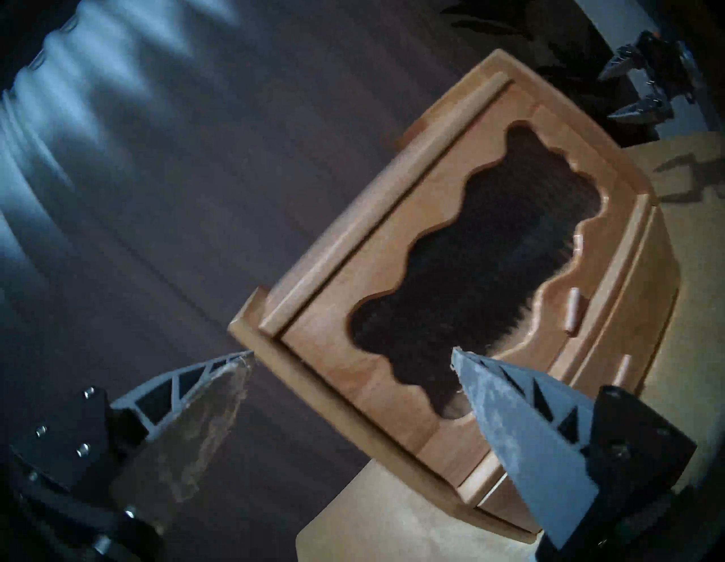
how far behind the spot at pixel [100, 394], depth-wise, is the spot at pixel [268, 234]? Answer: roughly 90.7 centimeters
Ranking the spot at pixel [581, 92] and the spot at pixel [227, 368] by distance from the camera, which comes out farther? Answer: the spot at pixel [581, 92]
Depth of the spot at pixel [253, 421] from the viewer? Answer: roughly 96.2 centimeters
How distant is the spot at pixel [100, 394] from the spot at pixel [227, 368]? Answer: roughly 3.9 centimeters
Estimate the true distance between the spot at pixel [268, 234] and the spot at pixel [228, 66]. Answer: roughly 65.3 centimeters
Where along the depth axis is the spot at pixel [148, 120], counting from the camera? Answer: roughly 84.5 centimeters
From the camera, how far is the spot at pixel [228, 66]? Answer: roughly 88.7 centimeters
How long would a straight line from the spot at pixel [148, 120] to the spot at pixel [581, 92] be? Answer: roughly 171.5 centimeters
